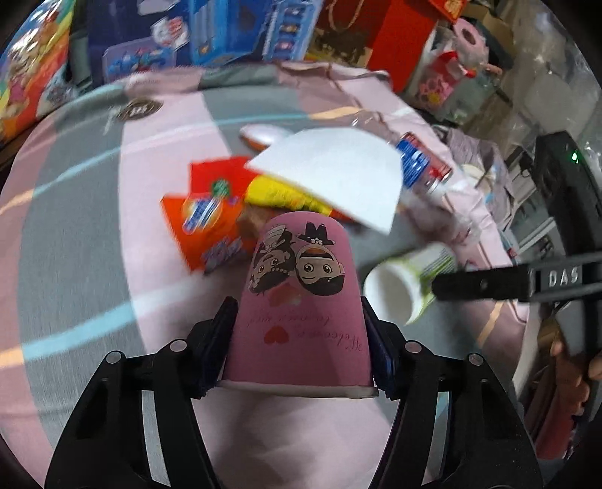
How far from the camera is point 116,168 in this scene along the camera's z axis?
0.20 meters

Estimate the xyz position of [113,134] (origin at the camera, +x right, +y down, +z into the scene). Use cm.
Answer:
(-25.8, -15.6, 22.6)

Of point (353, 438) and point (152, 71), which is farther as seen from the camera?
point (152, 71)

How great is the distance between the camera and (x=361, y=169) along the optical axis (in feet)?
0.66

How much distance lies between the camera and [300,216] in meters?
0.12

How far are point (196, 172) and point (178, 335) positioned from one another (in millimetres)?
122

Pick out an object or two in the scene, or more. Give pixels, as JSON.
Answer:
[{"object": "tabletop", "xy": [75, 233]}]

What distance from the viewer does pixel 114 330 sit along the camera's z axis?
124 millimetres

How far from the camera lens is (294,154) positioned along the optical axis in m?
0.20

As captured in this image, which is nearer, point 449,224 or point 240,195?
point 240,195

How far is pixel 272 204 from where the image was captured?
168mm

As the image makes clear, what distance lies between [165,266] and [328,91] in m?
0.43

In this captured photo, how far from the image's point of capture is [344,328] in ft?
0.25

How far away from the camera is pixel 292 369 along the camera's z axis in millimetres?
66

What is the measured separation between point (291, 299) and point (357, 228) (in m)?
0.17

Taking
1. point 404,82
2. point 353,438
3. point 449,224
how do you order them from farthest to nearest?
point 404,82, point 449,224, point 353,438

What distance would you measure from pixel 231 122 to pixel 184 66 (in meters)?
0.18

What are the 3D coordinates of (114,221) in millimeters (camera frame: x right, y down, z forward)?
(-167, -21, 167)
